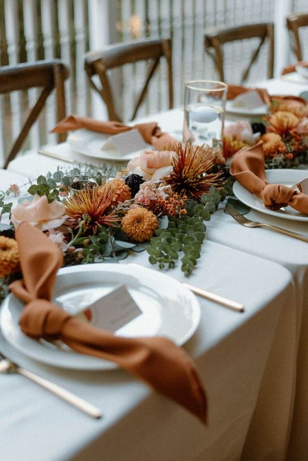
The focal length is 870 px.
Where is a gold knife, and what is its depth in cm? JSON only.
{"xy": [216, 298], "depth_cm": 136.2}
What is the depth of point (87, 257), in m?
1.468
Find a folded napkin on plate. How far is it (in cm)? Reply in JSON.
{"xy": [91, 339], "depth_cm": 117.1}
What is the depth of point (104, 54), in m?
2.605
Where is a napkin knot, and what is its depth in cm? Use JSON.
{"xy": [43, 319], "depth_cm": 119.1}
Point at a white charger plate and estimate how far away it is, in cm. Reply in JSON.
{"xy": [95, 145], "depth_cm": 207.8}
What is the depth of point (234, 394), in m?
1.357
